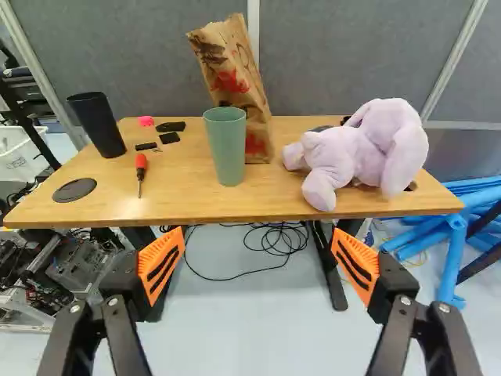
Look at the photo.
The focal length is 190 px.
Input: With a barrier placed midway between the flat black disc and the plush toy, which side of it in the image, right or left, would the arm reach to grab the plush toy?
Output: right
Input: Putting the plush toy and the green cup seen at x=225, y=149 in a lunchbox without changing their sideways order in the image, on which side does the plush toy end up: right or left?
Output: right
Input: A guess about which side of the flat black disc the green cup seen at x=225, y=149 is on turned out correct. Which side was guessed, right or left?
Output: right
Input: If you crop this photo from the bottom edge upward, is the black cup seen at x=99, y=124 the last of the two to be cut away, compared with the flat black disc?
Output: yes
